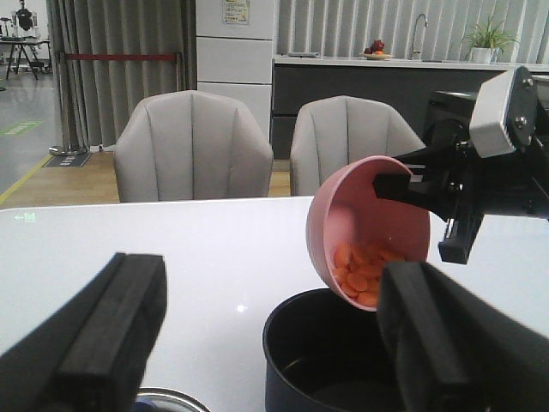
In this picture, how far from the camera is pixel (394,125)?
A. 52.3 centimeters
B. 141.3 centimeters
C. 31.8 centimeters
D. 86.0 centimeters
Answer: B
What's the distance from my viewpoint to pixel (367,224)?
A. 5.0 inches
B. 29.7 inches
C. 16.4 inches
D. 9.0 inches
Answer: C
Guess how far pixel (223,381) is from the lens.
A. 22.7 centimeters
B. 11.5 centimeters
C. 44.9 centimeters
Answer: C
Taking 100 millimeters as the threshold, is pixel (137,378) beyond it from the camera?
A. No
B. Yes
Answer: A
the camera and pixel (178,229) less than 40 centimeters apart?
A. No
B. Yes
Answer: A
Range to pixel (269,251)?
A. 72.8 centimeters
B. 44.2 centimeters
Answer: A
